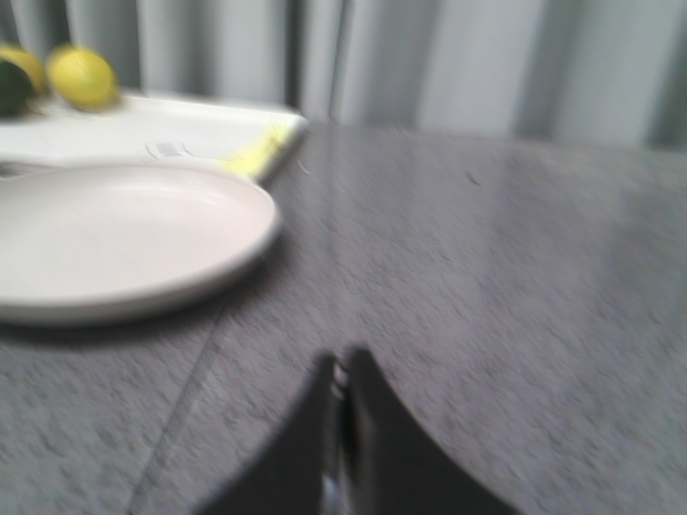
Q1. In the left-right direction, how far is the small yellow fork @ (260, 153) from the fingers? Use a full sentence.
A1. With respect to the gripper tips, the lateral displacement of the small yellow fork @ (260, 153) is 0.08 m to the left.

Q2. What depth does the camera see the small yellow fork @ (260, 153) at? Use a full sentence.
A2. The distance from the camera to the small yellow fork @ (260, 153) is 0.49 m.

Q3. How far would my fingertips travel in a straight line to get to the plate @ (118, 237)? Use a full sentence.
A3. From the end effector fingertips to the plate @ (118, 237) it is 0.27 m.

